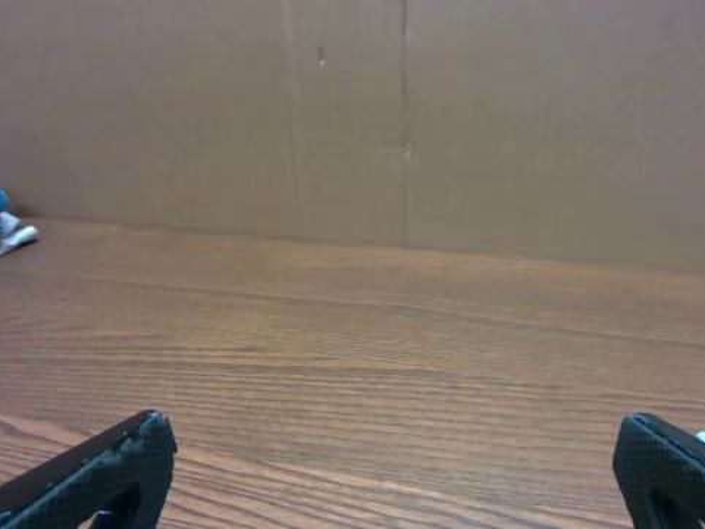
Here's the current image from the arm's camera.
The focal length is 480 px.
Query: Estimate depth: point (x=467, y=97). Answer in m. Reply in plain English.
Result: The estimated depth of point (x=467, y=97) from the camera is 0.538m.
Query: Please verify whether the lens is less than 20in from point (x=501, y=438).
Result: Yes
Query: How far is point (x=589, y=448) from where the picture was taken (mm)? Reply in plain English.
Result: Point (x=589, y=448) is at a depth of 317mm.
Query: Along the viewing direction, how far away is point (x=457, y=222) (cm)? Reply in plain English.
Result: The distance from the camera to point (x=457, y=222) is 60.7cm.
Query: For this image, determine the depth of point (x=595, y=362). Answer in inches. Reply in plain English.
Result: From where the picture was taken, point (x=595, y=362) is about 15.9in away.
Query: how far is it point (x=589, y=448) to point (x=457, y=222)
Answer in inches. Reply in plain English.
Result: The vector from point (x=589, y=448) to point (x=457, y=222) has a length of 13.5in.
